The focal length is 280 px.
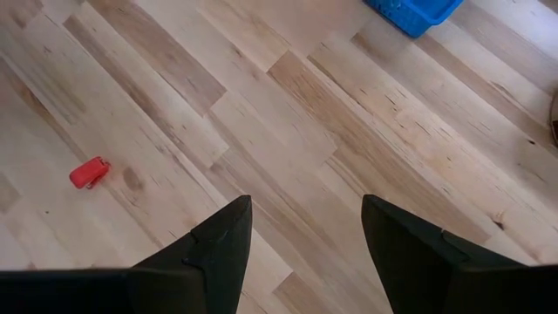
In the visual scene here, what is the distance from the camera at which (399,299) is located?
0.264 ft

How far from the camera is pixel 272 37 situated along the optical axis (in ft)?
1.074

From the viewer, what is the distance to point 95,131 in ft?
1.122

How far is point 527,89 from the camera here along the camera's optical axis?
0.287m

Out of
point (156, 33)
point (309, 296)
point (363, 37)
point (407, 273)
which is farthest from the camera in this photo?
point (156, 33)

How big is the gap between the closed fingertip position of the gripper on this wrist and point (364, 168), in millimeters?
204

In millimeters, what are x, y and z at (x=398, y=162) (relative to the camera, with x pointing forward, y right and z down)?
(296, 120, 6)

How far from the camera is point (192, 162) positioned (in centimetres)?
32.3

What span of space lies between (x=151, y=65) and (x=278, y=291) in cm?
30.1

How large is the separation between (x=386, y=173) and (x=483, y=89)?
0.438 ft

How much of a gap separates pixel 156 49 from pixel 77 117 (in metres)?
0.130

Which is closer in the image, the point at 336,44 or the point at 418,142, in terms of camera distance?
the point at 418,142

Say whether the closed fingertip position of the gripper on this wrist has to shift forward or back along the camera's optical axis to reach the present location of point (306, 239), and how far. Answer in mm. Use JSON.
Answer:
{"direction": "forward", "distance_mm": 190}

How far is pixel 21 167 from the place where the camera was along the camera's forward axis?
0.348m

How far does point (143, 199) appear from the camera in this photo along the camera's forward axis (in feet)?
1.066

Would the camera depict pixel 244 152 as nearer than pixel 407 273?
No

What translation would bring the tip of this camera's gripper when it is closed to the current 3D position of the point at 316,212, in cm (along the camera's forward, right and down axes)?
(19.1, 2.3, 4.0)

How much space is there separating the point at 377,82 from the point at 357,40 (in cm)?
5.3

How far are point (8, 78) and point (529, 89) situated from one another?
24.29 inches

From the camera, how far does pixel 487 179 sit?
0.929ft

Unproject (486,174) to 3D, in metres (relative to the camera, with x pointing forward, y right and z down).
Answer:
(0.284, 0.205, 0.018)

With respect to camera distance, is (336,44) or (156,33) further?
(156,33)

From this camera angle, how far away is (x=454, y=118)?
29.3cm

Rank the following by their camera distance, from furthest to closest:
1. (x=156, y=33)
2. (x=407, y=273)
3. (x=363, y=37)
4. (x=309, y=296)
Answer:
(x=156, y=33), (x=363, y=37), (x=309, y=296), (x=407, y=273)

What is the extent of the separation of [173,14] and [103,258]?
303 mm

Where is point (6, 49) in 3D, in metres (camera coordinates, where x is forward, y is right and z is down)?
(0.370, -0.366, -0.142)

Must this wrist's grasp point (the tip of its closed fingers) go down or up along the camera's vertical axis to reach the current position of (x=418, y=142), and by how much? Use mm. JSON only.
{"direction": "up", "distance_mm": 34}
